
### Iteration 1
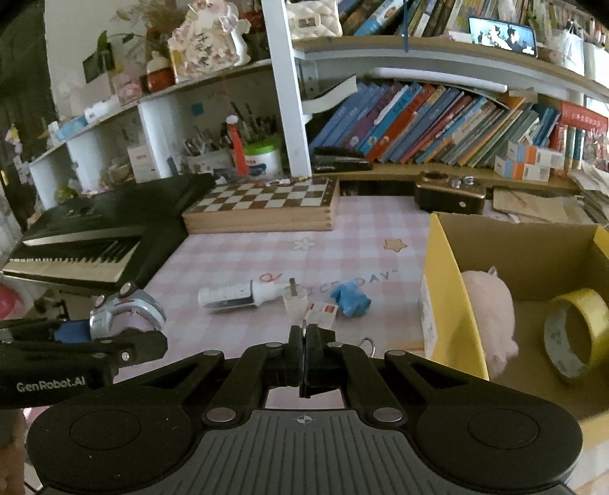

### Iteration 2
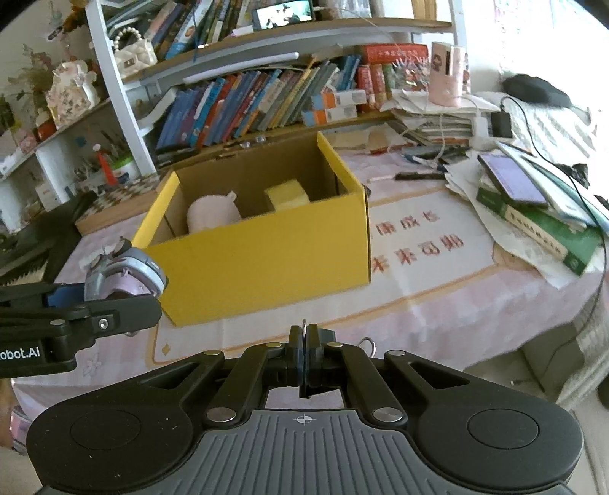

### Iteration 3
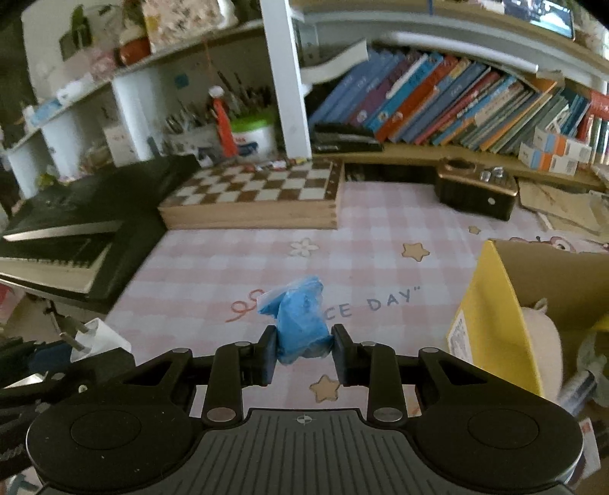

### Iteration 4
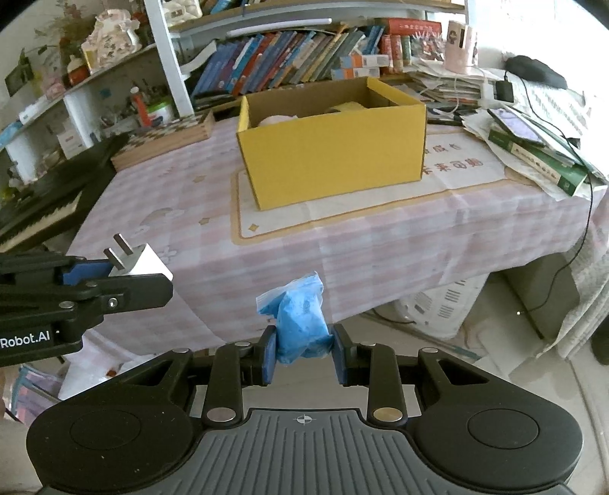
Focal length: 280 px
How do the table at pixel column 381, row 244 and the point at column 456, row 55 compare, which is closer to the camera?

The table at pixel column 381, row 244.

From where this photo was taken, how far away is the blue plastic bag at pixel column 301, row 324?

5.3 inches.

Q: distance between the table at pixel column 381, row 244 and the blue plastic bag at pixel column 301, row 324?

9.7 inches.

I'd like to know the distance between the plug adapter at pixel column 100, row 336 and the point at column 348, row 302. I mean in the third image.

9.2 inches.

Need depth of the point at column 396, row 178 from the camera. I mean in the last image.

14.8 inches.

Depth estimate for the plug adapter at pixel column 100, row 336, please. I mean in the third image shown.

4.8 inches.

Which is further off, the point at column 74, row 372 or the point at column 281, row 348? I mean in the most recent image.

The point at column 74, row 372.

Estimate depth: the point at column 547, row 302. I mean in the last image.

30.0 inches.

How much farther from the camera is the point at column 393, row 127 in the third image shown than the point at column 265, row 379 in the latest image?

15.3 inches.

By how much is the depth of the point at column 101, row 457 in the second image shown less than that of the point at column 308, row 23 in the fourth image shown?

23.0 inches.

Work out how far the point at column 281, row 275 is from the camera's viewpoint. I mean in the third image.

13.2 inches.

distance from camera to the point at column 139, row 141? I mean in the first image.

28.2 inches.

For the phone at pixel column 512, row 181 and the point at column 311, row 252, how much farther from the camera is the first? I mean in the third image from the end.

2.5 inches.

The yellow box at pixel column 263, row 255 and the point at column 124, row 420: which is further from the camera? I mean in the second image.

The yellow box at pixel column 263, row 255.

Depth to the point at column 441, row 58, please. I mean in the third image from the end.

18.9 inches.

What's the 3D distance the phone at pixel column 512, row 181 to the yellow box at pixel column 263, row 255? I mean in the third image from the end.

15.0 inches.

